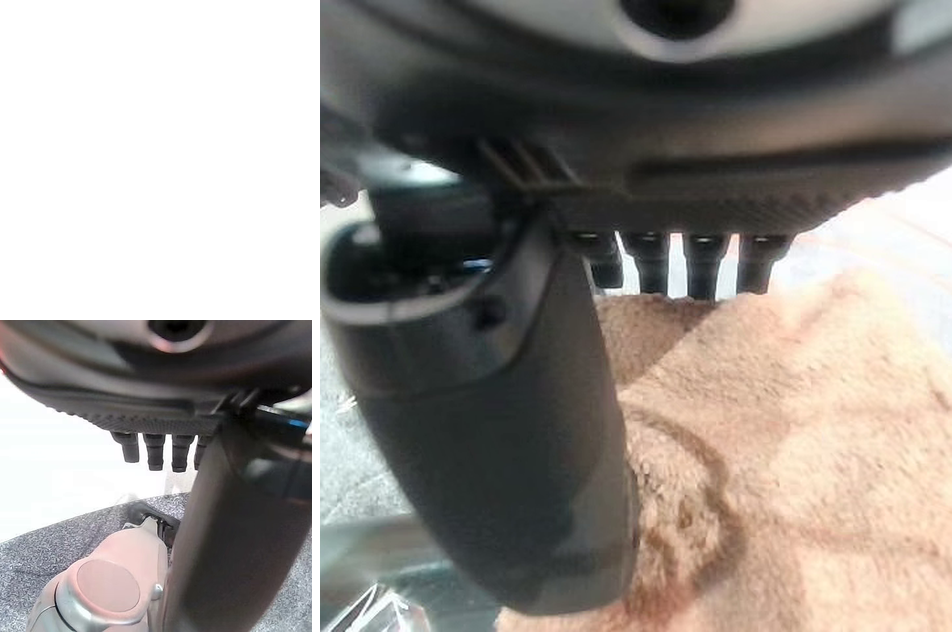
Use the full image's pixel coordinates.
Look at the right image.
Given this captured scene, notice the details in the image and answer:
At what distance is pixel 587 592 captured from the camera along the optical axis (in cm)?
8.5

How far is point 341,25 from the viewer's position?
4.3 centimetres

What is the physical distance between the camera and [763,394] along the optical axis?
140 mm

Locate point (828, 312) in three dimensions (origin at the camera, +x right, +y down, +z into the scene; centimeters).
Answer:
(8.1, -0.1, 16.0)

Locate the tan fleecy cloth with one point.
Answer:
(846, 461)

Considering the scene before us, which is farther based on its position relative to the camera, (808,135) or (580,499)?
(580,499)

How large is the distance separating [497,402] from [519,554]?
0.034 metres

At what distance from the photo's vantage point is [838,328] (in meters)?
0.155

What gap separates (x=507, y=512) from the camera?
0.208ft

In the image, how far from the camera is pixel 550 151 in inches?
2.06

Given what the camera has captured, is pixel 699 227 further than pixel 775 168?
Yes

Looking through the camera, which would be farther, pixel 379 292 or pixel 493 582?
pixel 493 582

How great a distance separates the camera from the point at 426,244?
5.4 cm

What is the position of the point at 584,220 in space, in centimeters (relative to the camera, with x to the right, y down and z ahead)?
(-0.9, -1.6, 6.8)

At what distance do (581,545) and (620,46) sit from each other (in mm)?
80

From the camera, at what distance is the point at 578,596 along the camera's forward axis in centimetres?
8.5

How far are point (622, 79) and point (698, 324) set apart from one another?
11.3cm
